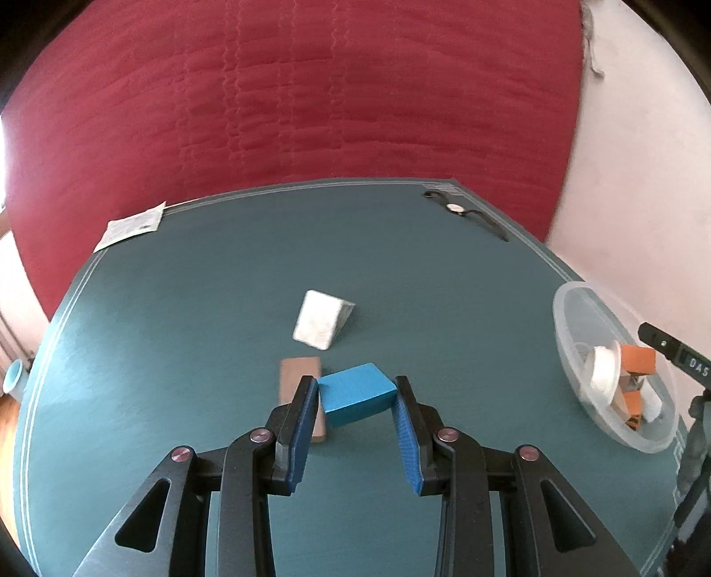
- As seen in the photo, which lies farther from the camera: the blue block located at [358, 393] or the teal tabletop located at [177, 333]?
- Farther: the teal tabletop
- Camera distance of the spot at [576, 237]? Round it.
- The depth is 69 centimeters.
- From where this photo was taken, how far away is the spot at [475, 453]? Round it.
- 7 centimeters or so.
- how far away is the spot at [203, 450] from the camera in this shot
Round it.
- About 14 centimeters from the camera.
- 38 centimeters — is the spot at [477, 333] closer than that to the camera?
- Yes
- which one is more distant the spot at [368, 307] or the spot at [147, 192]
- The farther one is the spot at [147, 192].
- the spot at [581, 370] further than 30 centimeters from cam
- No
